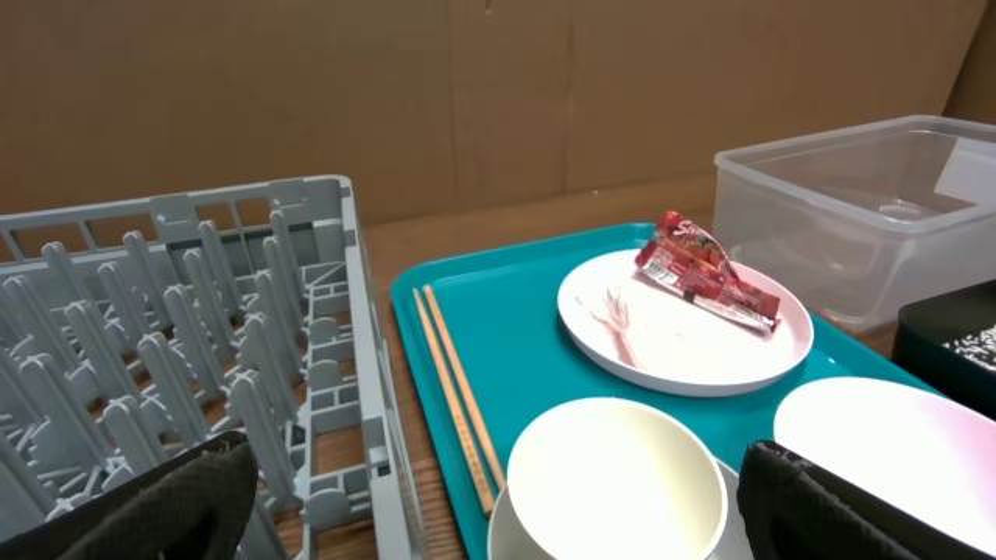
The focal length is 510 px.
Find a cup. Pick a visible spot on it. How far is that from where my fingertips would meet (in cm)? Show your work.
Where the fingertips would meet: at (494, 461), depth ~ 9.5 cm
Cup: at (615, 473), depth ~ 18.7 cm
Ahead = object depth - fingertip depth = 18.7 - 9.5 = 9.2 cm
Right of the fingertips ~ 4.4 cm
Down from the fingertips ~ 3.7 cm
Distance = sqrt(ahead**2 + right**2 + down**2) = sqrt(9.2**2 + 4.4**2 + 3.7**2) = 10.8 cm
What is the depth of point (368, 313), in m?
0.261
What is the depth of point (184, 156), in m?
0.504
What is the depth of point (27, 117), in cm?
45.1
